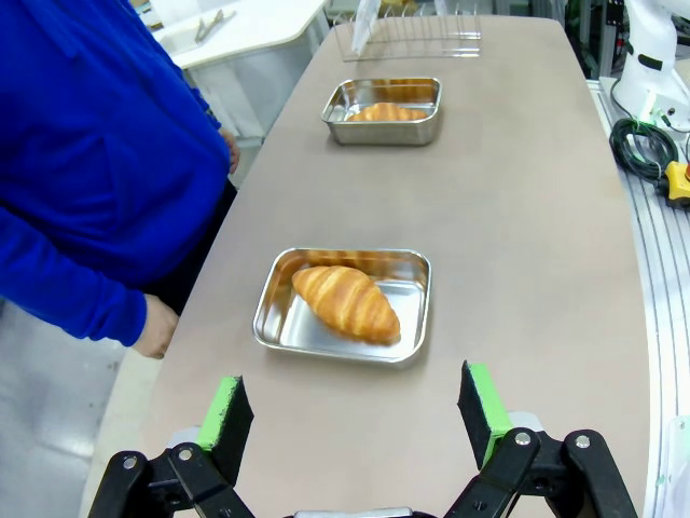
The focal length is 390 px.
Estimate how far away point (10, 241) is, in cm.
32.0
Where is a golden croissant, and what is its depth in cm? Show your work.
Location: (341, 294)
Edge pixels: (314, 267), (389, 343)
Size in the image = √((389 - 314)² + (343 - 267)²) = 107 px
Real size ≈ 12.4 cm
Depth = focal length · real size / size in the image = 390 · 12.4 / 107 = 45.2 cm
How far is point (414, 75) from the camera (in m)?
0.70
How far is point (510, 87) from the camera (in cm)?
61.6
